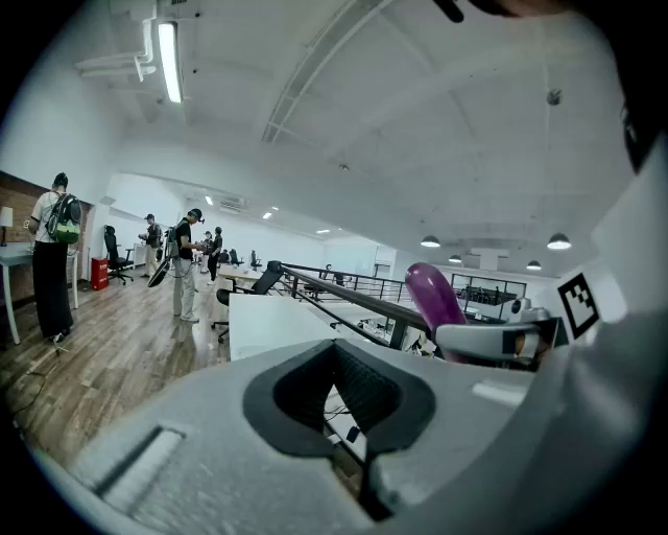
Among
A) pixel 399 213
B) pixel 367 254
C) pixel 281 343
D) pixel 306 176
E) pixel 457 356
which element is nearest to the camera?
pixel 457 356

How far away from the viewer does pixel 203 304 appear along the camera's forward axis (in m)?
2.29

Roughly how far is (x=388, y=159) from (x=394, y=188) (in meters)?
0.86

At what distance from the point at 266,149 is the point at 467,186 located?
13.866ft

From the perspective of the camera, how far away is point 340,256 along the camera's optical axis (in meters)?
5.33

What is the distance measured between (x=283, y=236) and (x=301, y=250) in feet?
2.76

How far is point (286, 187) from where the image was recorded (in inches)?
110.96

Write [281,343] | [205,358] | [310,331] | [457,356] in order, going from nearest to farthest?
[457,356], [281,343], [310,331], [205,358]

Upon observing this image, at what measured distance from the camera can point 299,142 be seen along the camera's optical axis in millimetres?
2513

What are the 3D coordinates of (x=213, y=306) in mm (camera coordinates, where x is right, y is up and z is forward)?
(-2161, -731, 2363)

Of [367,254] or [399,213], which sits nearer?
[399,213]

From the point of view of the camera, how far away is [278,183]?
8.901ft

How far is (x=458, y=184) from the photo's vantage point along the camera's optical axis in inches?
106.64

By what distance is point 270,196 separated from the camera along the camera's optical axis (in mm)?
2728

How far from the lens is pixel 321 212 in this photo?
337.5 centimetres

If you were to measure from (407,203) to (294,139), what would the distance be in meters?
3.08

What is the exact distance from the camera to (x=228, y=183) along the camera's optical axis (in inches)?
88.39

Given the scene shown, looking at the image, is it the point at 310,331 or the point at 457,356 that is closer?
the point at 457,356

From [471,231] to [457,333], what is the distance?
6.07 metres

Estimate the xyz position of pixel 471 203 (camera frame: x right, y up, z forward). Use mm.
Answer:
(3434, 1575, 3074)

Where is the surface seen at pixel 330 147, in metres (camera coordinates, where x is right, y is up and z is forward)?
(-0.081, 2.241, 2.583)

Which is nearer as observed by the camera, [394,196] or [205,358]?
[205,358]

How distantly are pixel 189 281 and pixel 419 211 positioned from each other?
5223 mm
